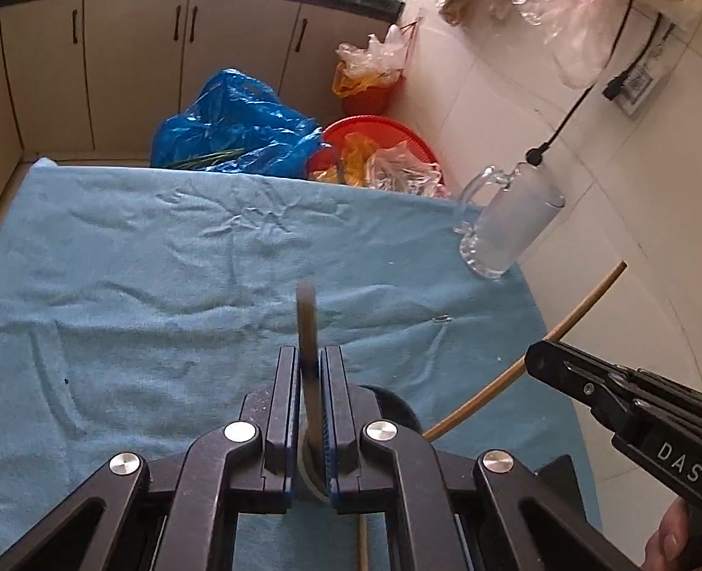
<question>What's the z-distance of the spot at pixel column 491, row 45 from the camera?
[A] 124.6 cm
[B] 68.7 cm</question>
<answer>B</answer>
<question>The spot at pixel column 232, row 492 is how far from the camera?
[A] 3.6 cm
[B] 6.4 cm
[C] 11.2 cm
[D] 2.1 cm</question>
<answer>B</answer>
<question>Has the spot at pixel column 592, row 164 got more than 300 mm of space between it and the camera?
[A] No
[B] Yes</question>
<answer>B</answer>
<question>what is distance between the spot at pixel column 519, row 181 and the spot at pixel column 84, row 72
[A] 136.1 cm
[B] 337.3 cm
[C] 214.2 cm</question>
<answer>A</answer>
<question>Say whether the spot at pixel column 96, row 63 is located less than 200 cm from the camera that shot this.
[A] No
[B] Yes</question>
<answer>B</answer>
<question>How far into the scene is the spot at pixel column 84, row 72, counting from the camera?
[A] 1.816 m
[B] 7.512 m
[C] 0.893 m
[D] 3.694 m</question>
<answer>C</answer>
